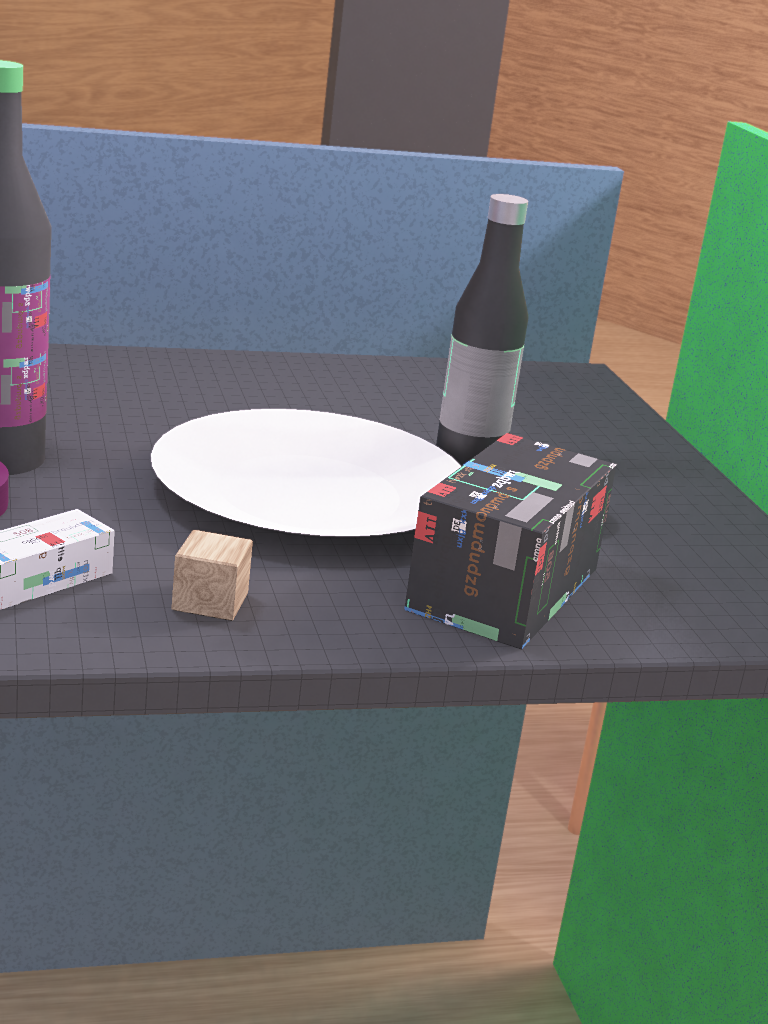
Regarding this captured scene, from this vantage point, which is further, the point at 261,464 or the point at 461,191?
the point at 461,191

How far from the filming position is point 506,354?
1.216 meters

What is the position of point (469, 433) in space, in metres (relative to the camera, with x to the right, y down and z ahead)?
(0.070, -0.065, 1.241)

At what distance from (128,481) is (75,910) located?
0.838m

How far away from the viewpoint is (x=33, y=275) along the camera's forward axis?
1106 mm

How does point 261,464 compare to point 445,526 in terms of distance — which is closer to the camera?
point 445,526

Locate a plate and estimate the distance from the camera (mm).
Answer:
(301, 470), 1226 mm

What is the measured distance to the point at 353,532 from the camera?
1.115 meters

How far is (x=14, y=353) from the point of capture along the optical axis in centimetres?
112.0

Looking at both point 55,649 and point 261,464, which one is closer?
point 55,649

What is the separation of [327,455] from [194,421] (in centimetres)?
11.3

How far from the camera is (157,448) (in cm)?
117.9

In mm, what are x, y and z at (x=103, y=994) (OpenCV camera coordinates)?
(-339, 583, 1822)

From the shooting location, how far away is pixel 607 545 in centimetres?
117.2

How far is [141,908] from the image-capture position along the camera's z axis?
6.047 feet

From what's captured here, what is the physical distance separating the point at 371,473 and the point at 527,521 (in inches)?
11.03

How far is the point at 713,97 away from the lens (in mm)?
4370

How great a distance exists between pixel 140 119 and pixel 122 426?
291.0 cm

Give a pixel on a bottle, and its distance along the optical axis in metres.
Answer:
(487, 340), 1.208 metres
